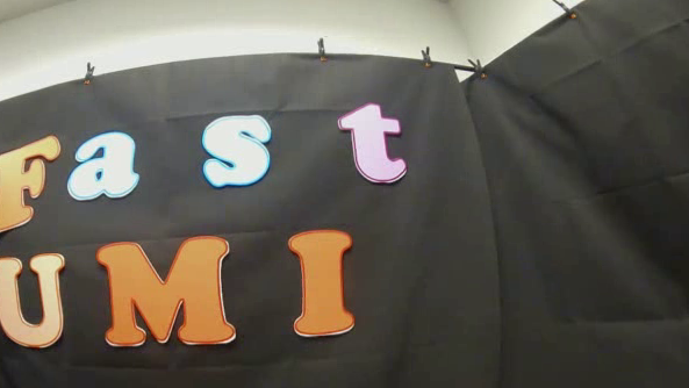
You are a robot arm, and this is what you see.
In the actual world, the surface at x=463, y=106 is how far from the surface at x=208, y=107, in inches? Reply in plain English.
The actual distance between the surface at x=463, y=106 and the surface at x=208, y=107 is close to 33.3 inches.
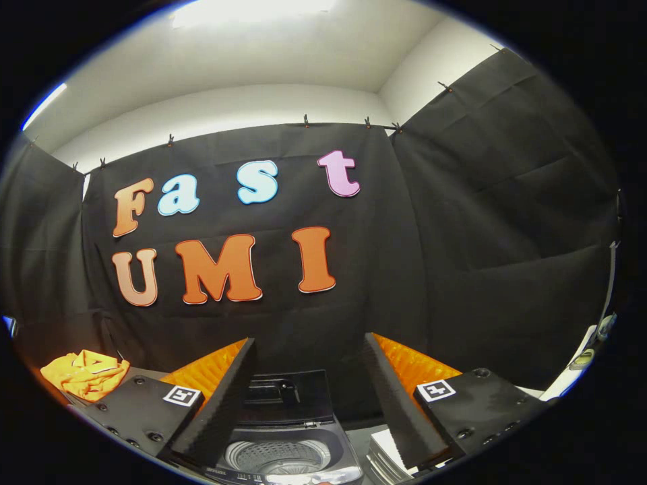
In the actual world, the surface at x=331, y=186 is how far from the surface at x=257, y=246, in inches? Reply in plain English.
The actual distance between the surface at x=331, y=186 and the surface at x=257, y=246 is close to 19.4 inches.
